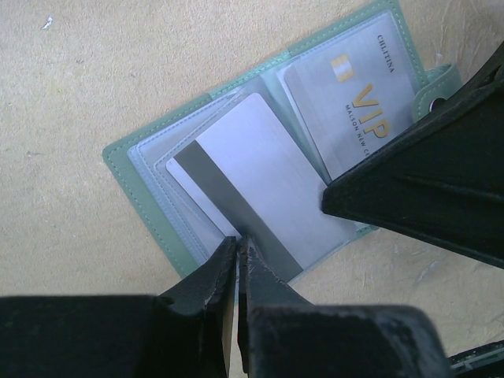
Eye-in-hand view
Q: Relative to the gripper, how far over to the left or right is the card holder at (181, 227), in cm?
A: left 3.0 centimeters
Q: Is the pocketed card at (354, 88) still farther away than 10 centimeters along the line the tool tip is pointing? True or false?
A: false
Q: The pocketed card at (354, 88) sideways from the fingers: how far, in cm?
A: right 5.8 centimeters
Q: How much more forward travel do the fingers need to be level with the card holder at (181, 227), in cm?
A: ~1.1 centimeters
